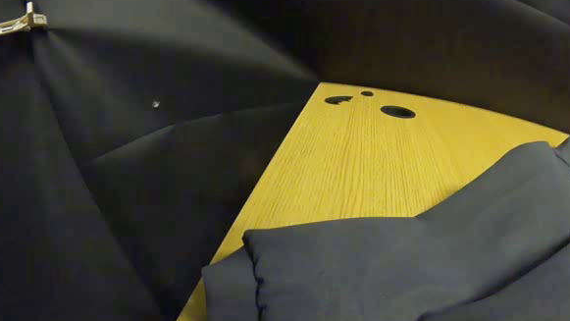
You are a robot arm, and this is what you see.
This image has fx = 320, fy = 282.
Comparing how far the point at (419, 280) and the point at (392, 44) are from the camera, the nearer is the point at (419, 280).
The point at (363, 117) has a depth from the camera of 43.5 cm.
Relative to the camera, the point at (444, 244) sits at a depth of 18.6 cm.
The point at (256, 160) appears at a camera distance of 57.9 cm.
